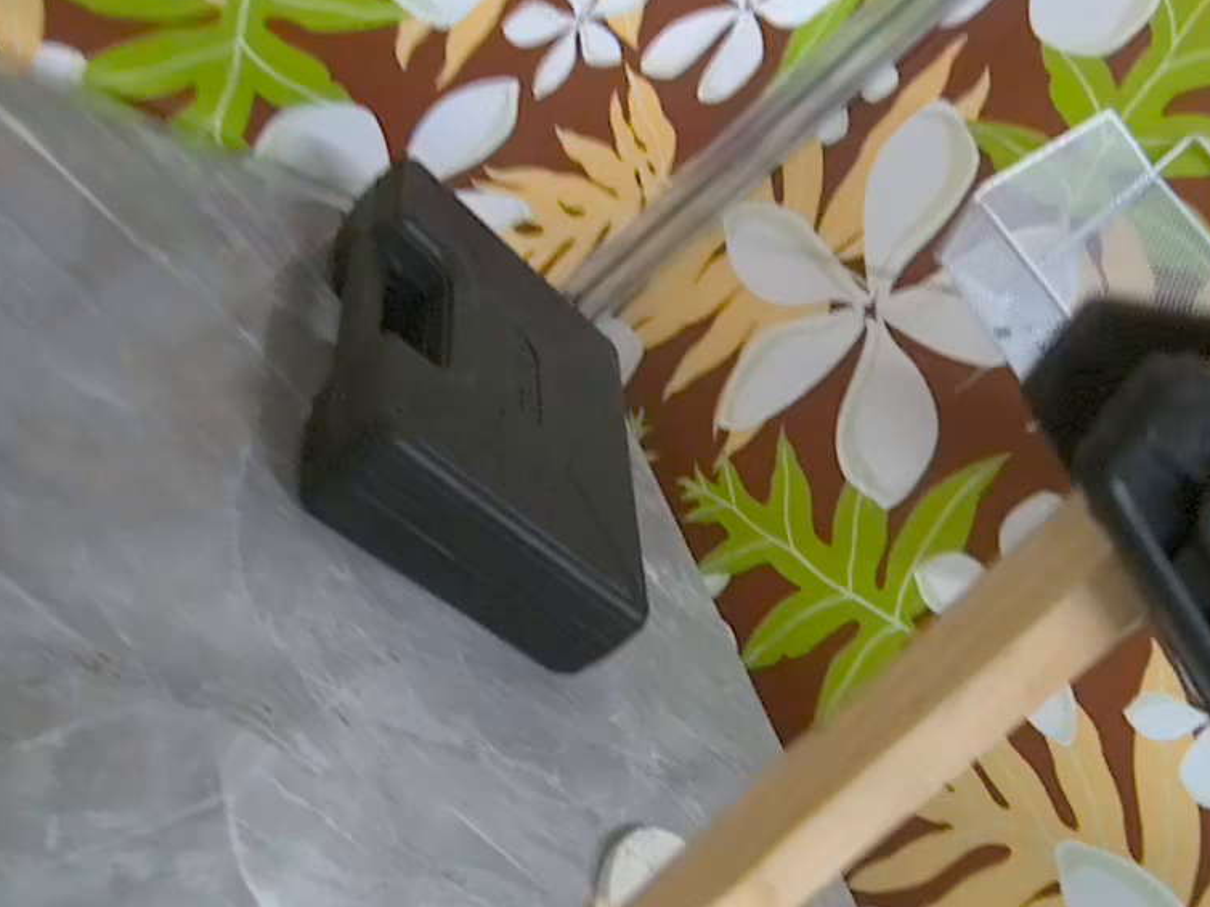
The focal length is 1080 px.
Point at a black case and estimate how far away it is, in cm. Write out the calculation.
Pixel: (471, 447)
Edges: (341, 313), (645, 603)
Apparent size = √((645 - 341)² + (603 - 313)²) = 420 px
True size ≈ 20.4 cm
Depth = focal length · true size / apparent size = 1080 · 20.4 / 420 = 52.5 cm
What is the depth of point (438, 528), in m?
0.51
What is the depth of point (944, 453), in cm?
76.2
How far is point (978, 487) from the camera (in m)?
0.75
